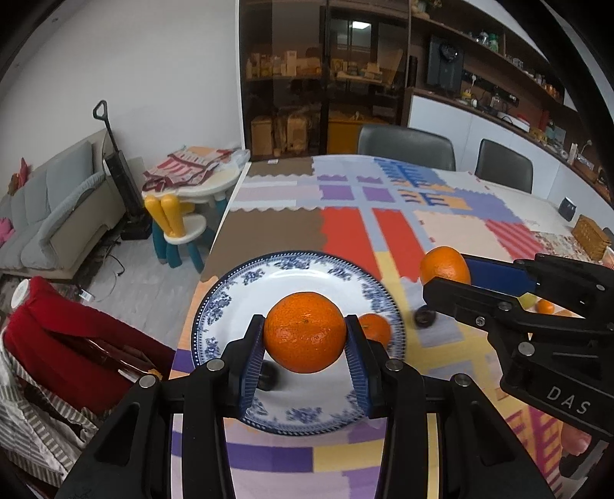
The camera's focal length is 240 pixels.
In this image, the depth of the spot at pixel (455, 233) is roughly 37.6 centimetres.
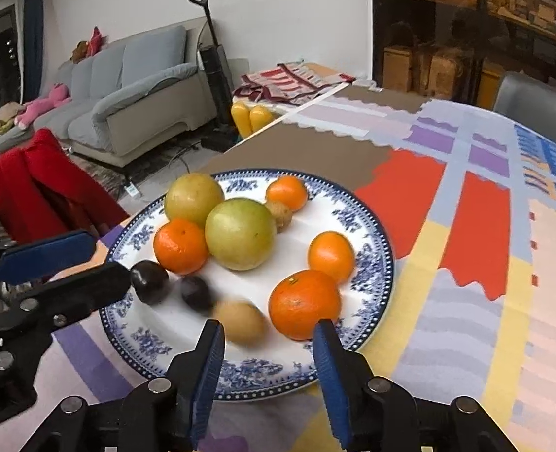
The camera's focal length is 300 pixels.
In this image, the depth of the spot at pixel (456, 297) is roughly 18.5 centimetres.
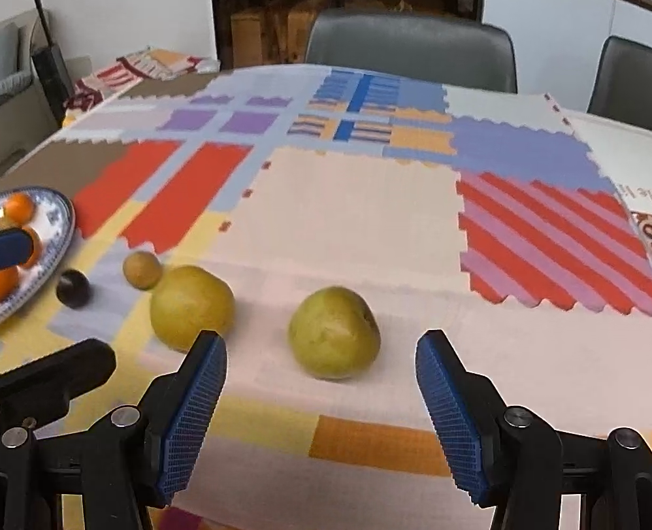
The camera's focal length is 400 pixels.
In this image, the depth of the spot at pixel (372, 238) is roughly 30.8 centimetres.
